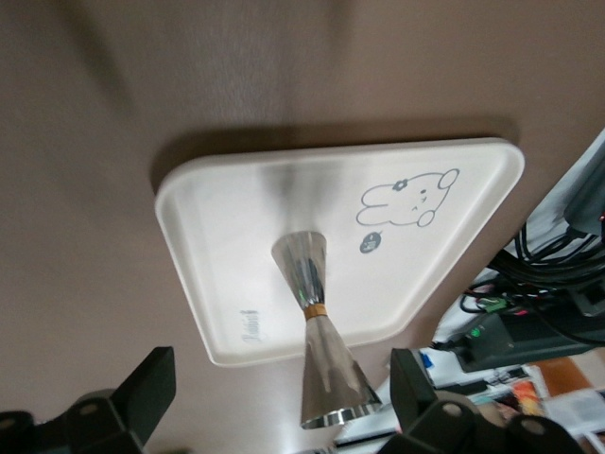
How far away from the viewer does the spot at [524, 84] sit?
approximately 18.9 centimetres

The spot at [524, 84] and the spot at [439, 35]: distance?
approximately 6.5 centimetres

Range to the spot at [374, 270]?
approximately 32.0 centimetres

Depth reading at the spot at [509, 125]?
approximately 21.2 centimetres

Give the depth of the spot at [155, 68] relative to the camera.
approximately 14.6 centimetres

